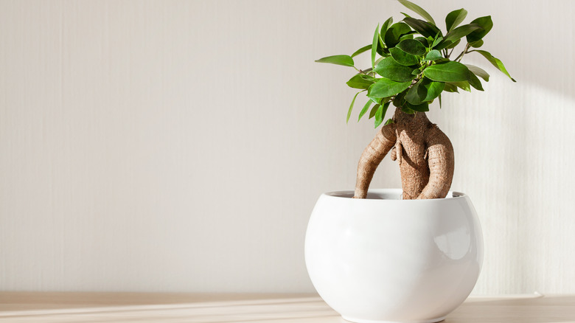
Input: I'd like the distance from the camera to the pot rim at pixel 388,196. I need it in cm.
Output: Depth: 90.8cm.
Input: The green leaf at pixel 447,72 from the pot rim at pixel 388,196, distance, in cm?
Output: ~19.9cm
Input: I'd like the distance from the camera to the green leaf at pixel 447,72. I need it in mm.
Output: Maybe 754mm.
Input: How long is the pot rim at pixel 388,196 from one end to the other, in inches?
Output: It measures roughly 6.3in.
